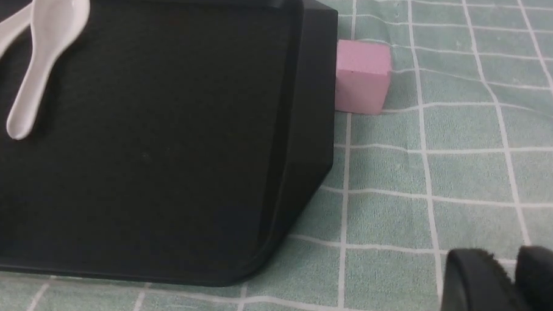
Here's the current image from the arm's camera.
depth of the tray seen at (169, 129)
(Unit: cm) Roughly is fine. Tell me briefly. Estimated at 36 cm.
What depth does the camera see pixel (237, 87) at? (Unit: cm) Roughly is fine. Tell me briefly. 40 cm.
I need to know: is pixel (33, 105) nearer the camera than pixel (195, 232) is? Nope.
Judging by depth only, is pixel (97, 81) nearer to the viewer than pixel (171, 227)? Nope.
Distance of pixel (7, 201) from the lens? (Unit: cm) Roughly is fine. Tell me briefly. It's 32 cm away.
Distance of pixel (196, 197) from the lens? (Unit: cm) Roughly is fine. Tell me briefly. Roughly 32 cm from the viewpoint.
